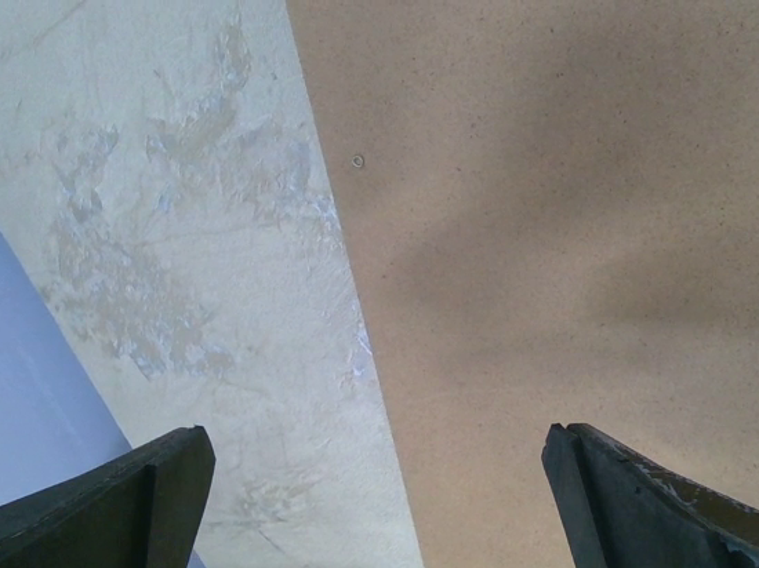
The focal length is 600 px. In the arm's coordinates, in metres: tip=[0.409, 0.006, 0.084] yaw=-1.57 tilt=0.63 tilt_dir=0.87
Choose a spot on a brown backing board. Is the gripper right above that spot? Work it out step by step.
Brown backing board: pixel (663, 200)
Where the gripper would land: (481, 343)
Offset right in the picture ≈ 0.048 m
Offset up in the picture ≈ 0.053 m
Picture right, in the arm's axes = (cos(yaw), sin(yaw)) = (cos(-1.57), sin(-1.57)) = (0.001, -1.000)
Picture up, in the arm's axes = (-sin(yaw), cos(yaw)) = (1.000, 0.001)
Move = offset right * picture right + offset up * picture up = 0.048 * (0.001, -1.000) + 0.053 * (1.000, 0.001) = (0.053, -0.048) m
Target = tip + move = (0.409, 0.006) + (0.053, -0.048) = (0.462, -0.042) m
Length of the move = sqrt(0.053^2 + (-0.048)^2) = 0.072 m
Lined up (within 0.02 m)? 0.072 >= 0.02, so no
